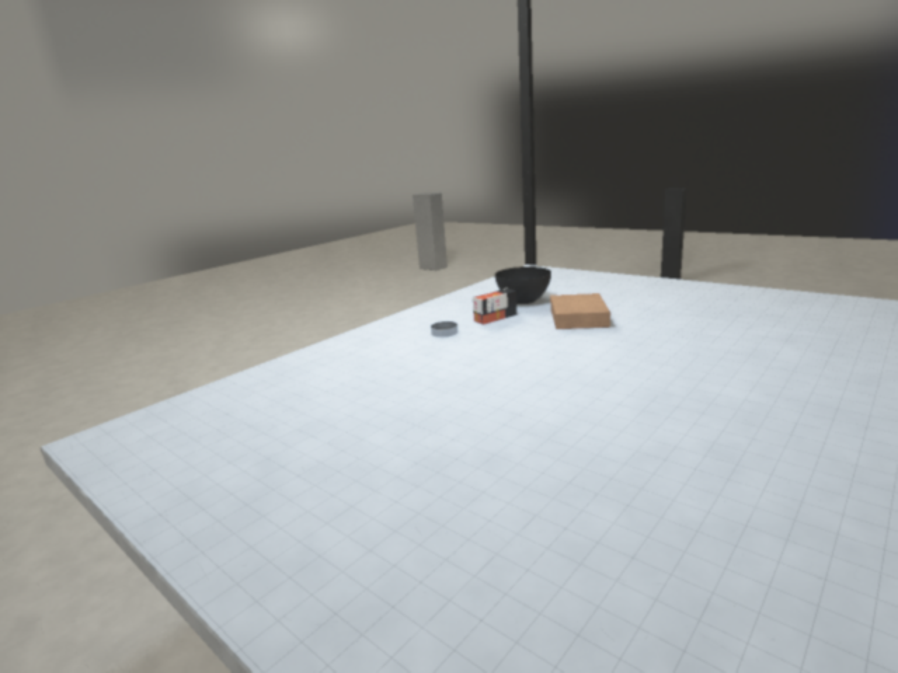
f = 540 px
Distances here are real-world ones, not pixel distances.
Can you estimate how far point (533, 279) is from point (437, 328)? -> ~0.240 m
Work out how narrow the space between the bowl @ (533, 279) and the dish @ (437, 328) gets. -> ~0.169 m
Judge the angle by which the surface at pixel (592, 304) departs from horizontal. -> ~0 degrees
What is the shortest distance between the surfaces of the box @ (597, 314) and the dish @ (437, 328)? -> ~0.186 m
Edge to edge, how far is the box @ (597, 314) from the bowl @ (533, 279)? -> ~0.034 m
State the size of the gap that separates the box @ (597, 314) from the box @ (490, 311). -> ~0.071 m
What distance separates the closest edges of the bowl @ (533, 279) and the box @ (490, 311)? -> ~0.026 m
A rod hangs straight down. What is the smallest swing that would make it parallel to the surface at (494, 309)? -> ~0 degrees
